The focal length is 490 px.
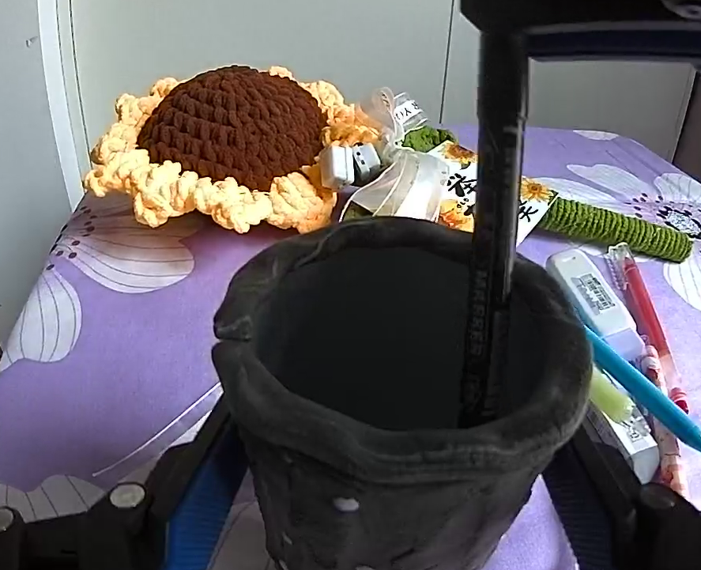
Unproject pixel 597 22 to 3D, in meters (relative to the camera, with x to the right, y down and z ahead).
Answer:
(0.043, -0.048, 0.070)

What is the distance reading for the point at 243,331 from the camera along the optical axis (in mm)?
84

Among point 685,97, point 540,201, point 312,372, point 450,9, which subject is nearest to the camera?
point 312,372

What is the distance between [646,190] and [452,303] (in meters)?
0.381

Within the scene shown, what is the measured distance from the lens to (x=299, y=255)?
0.102 metres

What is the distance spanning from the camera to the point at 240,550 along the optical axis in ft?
0.463

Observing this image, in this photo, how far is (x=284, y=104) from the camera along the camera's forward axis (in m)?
0.296

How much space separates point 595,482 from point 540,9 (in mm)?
88

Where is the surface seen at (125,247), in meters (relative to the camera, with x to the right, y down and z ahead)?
(-0.144, -0.023, 0.285)

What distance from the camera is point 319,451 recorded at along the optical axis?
0.062 metres

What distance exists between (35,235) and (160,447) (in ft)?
1.900

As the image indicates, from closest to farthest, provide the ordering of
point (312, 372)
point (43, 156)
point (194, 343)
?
point (312, 372), point (194, 343), point (43, 156)

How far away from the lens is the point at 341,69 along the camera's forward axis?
62.0cm

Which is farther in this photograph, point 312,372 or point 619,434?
point 619,434

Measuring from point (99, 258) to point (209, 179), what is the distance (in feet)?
0.289

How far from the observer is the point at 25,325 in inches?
8.75

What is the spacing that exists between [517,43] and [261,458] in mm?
88

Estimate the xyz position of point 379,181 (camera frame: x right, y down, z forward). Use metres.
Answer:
(0.015, -0.054, 0.248)

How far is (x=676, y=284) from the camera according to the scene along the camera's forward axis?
0.267 m

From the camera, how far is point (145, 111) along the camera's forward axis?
0.329 m

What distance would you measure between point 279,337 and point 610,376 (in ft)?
0.535

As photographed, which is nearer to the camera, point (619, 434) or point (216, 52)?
point (619, 434)

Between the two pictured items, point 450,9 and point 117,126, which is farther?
point 450,9
